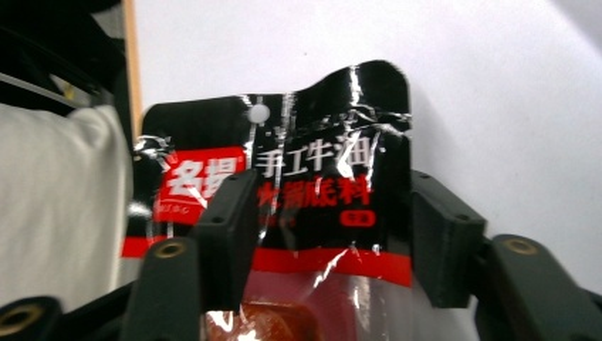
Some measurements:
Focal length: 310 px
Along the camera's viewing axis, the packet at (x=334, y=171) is 4 in out.
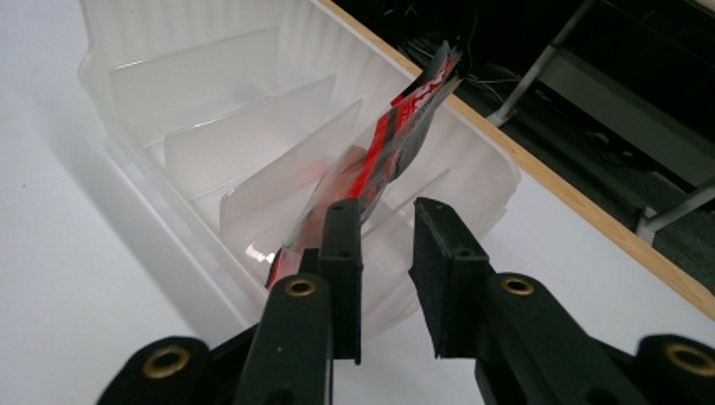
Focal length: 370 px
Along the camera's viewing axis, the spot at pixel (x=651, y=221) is 59 in out.
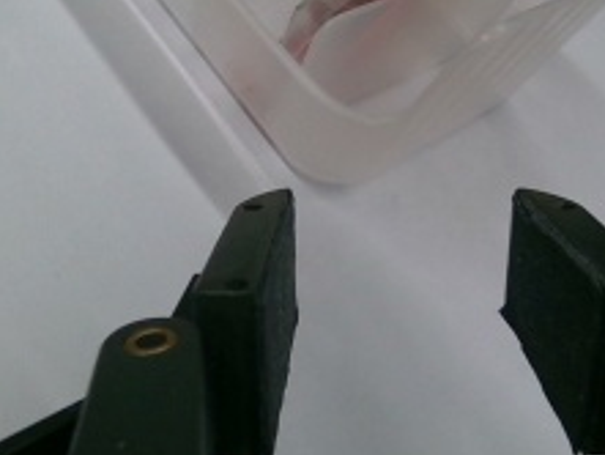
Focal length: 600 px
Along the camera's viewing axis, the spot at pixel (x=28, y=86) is 8 in out.
